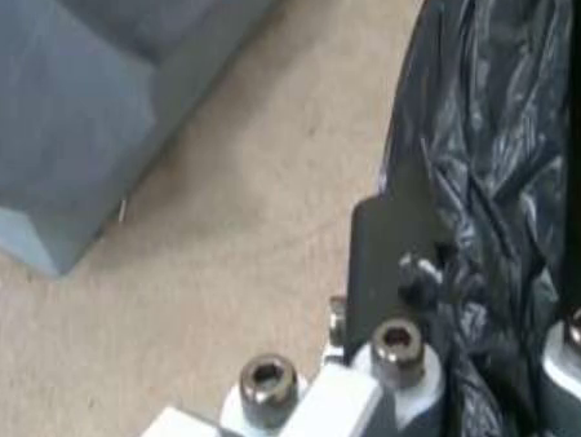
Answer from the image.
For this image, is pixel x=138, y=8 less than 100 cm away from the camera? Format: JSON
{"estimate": true}
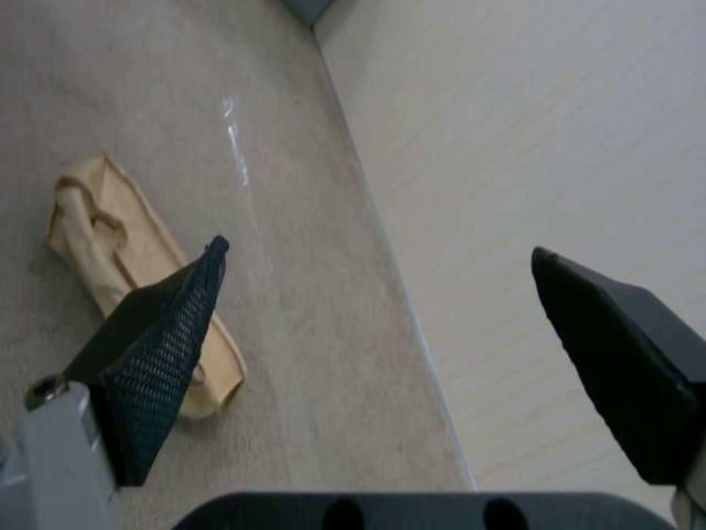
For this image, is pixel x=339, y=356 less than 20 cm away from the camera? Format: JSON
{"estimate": false}
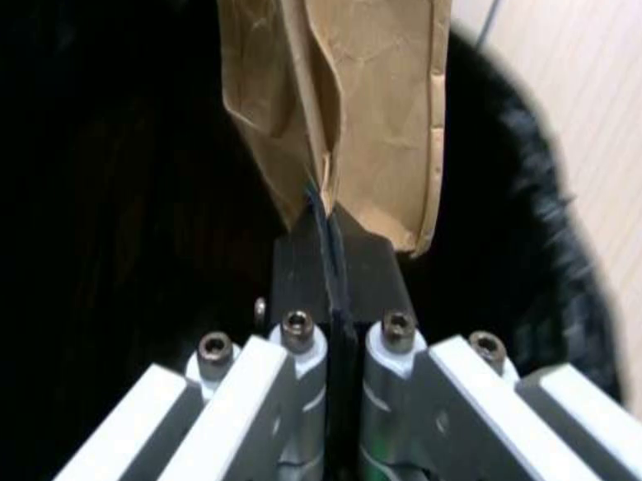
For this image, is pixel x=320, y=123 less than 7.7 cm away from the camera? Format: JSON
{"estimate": false}
